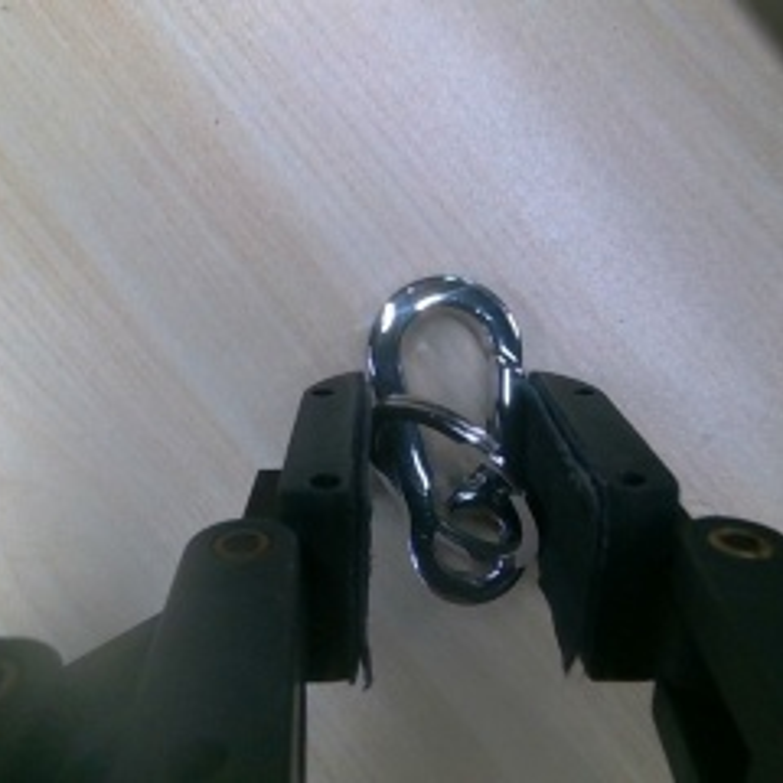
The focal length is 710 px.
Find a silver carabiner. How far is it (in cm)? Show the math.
Location: (468, 566)
Endpoints: (445, 278), (445, 595)
Size in pixels = 595 − 278 = 317 px
True size ≈ 4.6 cm
Depth = focal length × true size / size in pixels = 710 × 4.6 / 317 = 10.3 cm
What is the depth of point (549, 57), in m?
0.11
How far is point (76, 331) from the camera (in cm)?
11.6
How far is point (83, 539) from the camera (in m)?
0.12
